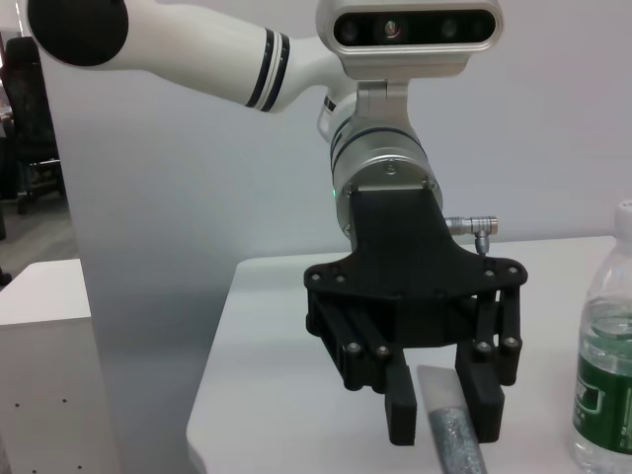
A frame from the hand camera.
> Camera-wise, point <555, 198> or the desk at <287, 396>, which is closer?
the desk at <287, 396>
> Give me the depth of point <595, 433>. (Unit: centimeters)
That's 37.3 centimetres.
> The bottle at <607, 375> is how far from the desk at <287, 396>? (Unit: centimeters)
24.4 centimetres or so.
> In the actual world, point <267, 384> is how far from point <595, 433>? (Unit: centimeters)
Somewhere around 25.7 centimetres.
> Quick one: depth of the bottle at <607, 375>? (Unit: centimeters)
Maybe 35.8 centimetres.
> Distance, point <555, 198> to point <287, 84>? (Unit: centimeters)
Around 50.5 centimetres.
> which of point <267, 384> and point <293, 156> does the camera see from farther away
I'd go with point <293, 156>.
